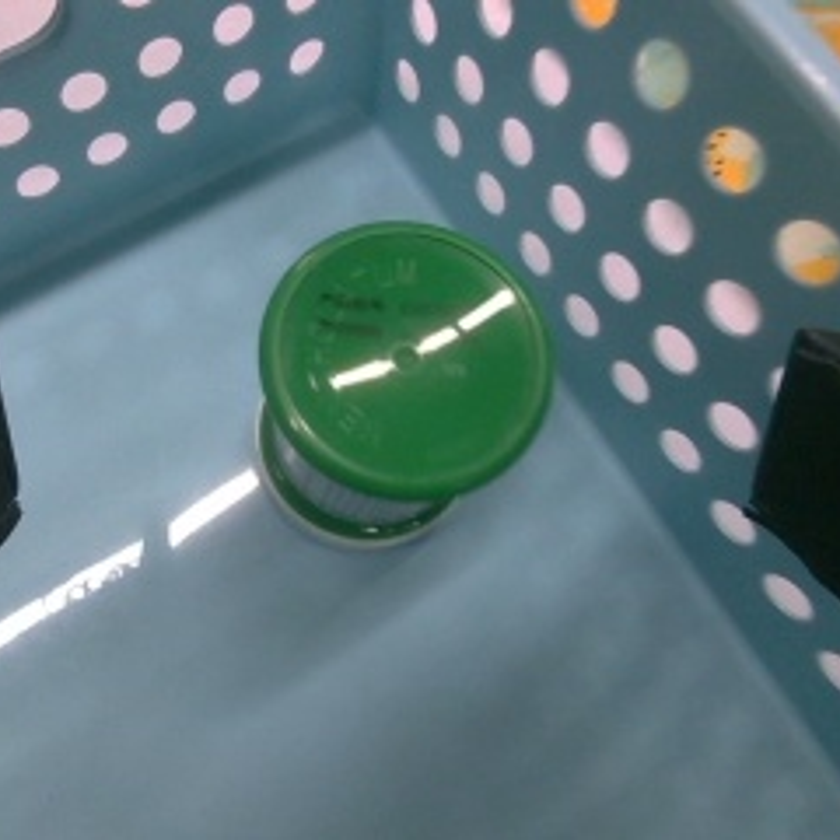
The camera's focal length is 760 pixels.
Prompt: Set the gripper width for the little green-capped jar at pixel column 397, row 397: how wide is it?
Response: roughly 39 mm

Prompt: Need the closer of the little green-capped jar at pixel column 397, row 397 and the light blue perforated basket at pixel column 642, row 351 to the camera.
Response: the little green-capped jar

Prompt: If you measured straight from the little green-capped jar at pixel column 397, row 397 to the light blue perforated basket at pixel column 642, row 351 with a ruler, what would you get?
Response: roughly 55 mm

